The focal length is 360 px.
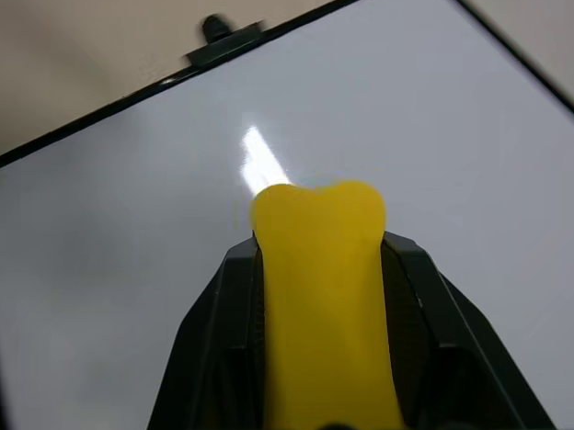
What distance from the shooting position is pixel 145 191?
0.390ft

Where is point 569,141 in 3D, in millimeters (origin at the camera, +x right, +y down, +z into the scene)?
(95, -25, 122)

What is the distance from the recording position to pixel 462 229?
113 millimetres

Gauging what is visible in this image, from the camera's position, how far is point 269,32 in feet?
0.461

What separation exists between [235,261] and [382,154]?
2.62 inches

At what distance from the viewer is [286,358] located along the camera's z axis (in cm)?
7.9

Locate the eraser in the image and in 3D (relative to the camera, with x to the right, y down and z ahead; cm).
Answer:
(322,297), at (0.8, 1.9, 8.3)

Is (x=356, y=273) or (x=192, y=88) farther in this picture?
(x=192, y=88)

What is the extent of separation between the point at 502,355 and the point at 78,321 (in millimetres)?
106

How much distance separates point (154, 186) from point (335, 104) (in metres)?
0.069

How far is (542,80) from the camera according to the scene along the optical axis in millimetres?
141

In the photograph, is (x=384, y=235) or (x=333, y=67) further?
(x=333, y=67)

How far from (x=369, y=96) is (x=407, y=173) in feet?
0.106

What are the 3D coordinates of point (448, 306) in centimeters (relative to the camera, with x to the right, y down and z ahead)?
(3.0, 1.7, 6.7)

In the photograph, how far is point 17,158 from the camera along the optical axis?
0.124m

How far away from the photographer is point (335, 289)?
0.276 ft

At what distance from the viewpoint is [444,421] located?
2.59 inches
